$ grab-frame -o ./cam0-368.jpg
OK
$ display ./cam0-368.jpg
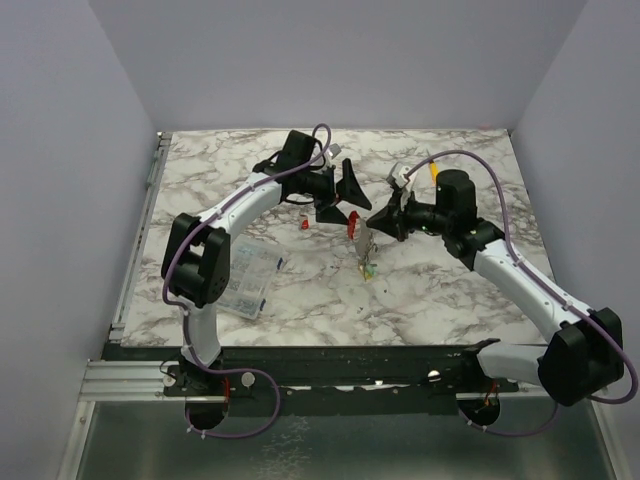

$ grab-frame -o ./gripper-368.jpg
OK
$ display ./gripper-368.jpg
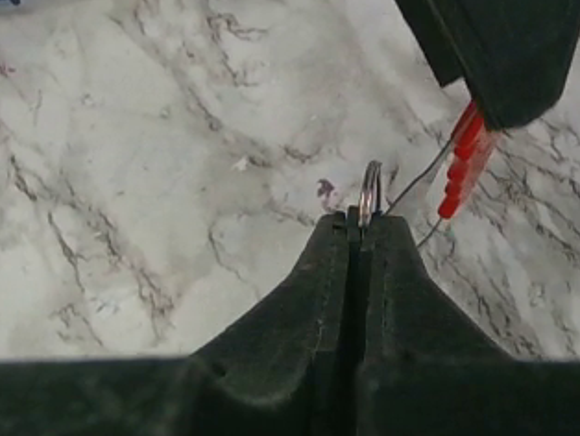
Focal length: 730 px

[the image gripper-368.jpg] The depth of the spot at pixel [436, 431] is 0.031 m.
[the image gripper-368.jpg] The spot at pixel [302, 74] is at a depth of 0.386 m.
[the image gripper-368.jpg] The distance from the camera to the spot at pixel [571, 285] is 0.329 m.
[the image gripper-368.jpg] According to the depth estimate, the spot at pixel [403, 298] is 0.098 m from the camera.
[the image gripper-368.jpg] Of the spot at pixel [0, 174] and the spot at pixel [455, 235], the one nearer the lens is the spot at pixel [455, 235].
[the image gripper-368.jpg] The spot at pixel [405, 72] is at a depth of 0.373 m.
